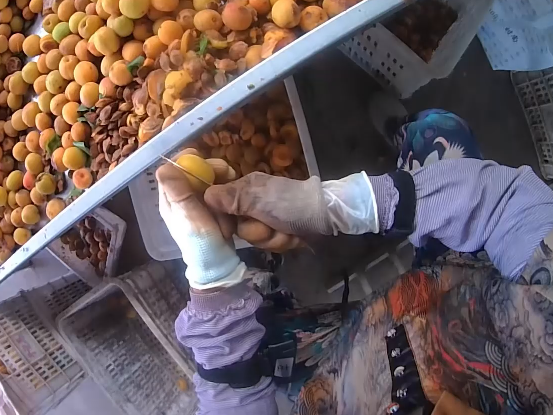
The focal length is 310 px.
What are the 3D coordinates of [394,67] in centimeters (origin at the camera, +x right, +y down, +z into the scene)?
(26.4, -28.4, 57.2)

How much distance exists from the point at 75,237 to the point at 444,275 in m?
1.04

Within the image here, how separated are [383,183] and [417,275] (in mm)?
173

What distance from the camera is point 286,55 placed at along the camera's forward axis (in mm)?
308

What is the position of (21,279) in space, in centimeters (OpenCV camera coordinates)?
(-110.4, 36.2, 99.8)

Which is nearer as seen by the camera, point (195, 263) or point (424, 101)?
point (195, 263)

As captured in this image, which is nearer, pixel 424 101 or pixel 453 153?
pixel 453 153

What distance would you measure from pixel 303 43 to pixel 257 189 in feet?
0.56

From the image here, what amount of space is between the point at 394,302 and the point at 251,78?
320 mm

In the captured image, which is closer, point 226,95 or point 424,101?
point 226,95

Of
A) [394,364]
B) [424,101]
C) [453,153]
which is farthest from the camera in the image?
[424,101]

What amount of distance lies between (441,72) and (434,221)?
1.078 feet

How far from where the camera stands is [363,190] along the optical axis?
27.7cm

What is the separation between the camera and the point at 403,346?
0.28m

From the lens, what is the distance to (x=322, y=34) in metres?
0.30

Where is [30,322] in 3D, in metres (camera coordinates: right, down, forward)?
(-0.697, 0.372, 0.646)

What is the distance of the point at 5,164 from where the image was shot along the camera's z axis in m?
0.43

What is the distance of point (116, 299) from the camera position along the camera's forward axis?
3.078 feet

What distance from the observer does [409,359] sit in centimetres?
25.8

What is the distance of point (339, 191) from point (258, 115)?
48.1 cm

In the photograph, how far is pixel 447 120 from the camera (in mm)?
307

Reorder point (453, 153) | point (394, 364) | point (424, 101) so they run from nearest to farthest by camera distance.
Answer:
point (394, 364) < point (453, 153) < point (424, 101)

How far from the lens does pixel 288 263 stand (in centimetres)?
80.9
